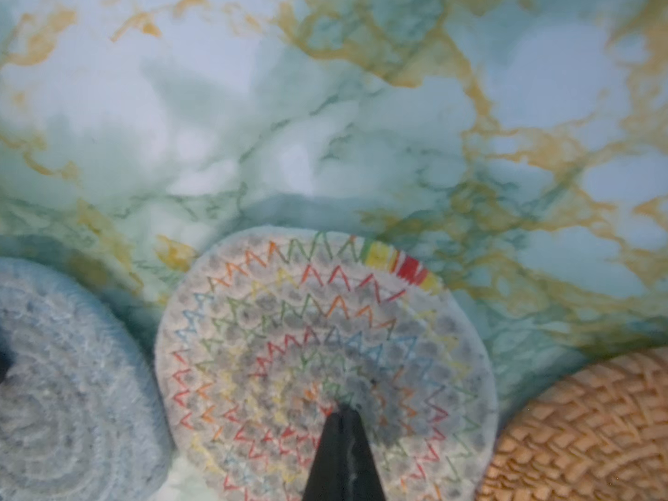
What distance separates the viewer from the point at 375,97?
8.1 centimetres

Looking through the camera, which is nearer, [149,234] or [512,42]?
[512,42]

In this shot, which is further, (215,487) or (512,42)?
(215,487)

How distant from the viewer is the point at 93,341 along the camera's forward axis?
9.8 centimetres

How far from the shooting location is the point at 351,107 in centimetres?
8.2

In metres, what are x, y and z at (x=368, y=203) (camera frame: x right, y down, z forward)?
(0.010, -0.012, 0.087)

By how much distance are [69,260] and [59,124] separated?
0.039m

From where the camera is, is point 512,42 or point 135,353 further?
point 135,353

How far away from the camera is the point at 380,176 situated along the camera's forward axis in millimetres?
85

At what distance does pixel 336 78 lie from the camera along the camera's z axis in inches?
3.20

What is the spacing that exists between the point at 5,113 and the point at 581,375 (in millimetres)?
182

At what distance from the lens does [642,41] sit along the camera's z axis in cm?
7.2

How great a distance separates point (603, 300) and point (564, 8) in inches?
2.70

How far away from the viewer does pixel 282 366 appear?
93mm

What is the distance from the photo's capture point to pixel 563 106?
7.7 centimetres

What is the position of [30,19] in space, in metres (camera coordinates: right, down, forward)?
(-0.086, -0.061, 0.088)

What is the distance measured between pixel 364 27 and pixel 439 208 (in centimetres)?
4.7

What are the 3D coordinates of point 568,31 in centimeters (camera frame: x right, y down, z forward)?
(5.5, -4.8, 7.4)

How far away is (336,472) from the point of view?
69 millimetres

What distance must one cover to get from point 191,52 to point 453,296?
0.096 m
